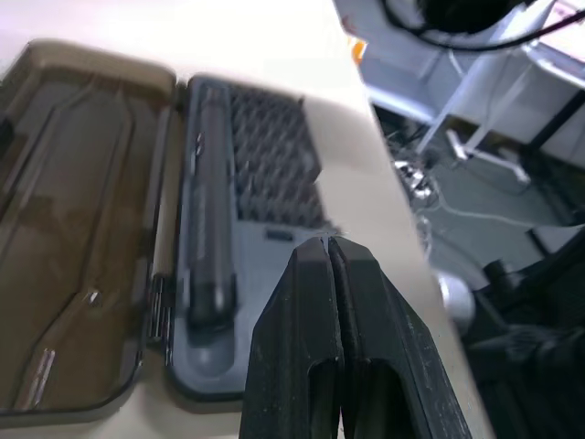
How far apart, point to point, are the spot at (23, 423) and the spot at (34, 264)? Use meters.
Just about 0.061 m.
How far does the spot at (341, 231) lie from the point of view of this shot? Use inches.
Roughly 8.7 in.
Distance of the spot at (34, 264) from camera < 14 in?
Yes
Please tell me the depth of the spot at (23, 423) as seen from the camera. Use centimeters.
11.4 cm, roughly.
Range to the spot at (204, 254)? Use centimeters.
Somewhere near 17.1 cm.
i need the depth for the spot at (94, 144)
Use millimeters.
I'd say 202 mm.
